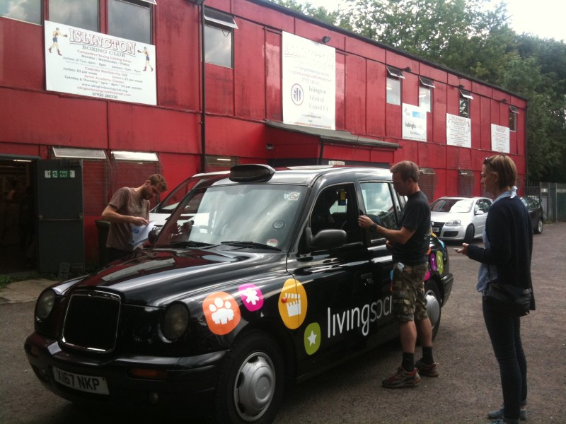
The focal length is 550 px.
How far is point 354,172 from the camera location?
4.85 meters

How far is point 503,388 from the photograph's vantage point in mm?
3588

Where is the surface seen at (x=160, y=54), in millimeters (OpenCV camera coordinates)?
(-3011, -3901, 13453)

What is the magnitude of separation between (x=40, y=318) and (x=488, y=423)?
319cm

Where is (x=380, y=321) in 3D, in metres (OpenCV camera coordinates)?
(0.86, 0.96, 4.77)

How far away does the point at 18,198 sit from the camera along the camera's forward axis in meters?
15.9

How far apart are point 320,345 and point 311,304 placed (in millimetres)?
336

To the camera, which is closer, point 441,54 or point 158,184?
point 158,184

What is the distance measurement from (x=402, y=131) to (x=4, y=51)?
15.9 metres

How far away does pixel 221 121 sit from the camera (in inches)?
591

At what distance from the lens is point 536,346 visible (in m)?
5.75

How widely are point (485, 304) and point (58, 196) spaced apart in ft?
28.9

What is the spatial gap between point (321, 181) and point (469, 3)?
42548 mm

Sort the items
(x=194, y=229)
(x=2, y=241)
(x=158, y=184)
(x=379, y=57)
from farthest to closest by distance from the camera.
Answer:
(x=379, y=57) > (x=2, y=241) > (x=158, y=184) > (x=194, y=229)

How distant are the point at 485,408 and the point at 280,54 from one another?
1426 centimetres

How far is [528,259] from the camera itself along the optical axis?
360 cm

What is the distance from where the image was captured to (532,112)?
113 ft

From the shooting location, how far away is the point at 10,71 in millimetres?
10750

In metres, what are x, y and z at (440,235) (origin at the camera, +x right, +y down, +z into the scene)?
(4.75, 0.72, 16.47)

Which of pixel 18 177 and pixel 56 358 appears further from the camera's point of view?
pixel 18 177

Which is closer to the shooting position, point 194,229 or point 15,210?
point 194,229

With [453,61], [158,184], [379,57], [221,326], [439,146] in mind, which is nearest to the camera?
[221,326]

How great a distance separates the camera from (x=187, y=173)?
14.2 m
